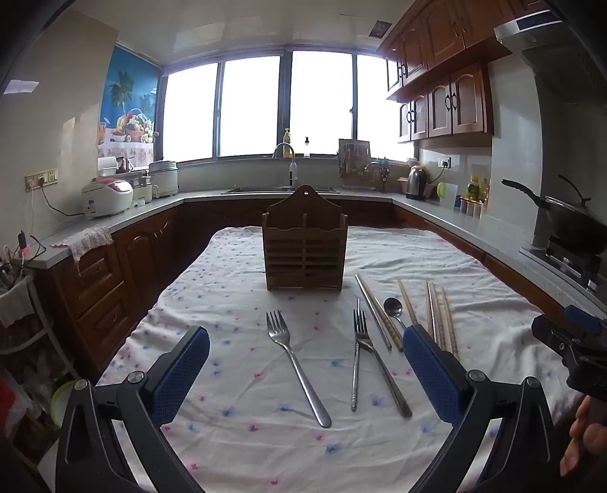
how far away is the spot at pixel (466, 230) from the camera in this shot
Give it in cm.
69.4 centimetres
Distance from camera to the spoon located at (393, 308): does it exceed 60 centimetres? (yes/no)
No
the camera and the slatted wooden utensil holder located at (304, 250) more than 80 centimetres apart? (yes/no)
No
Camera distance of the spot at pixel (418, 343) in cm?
8.9 centimetres
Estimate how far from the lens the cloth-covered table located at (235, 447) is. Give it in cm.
14.8 centimetres
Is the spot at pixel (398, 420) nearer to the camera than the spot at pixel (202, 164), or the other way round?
The spot at pixel (398, 420)
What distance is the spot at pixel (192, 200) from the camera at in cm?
137.5 centimetres
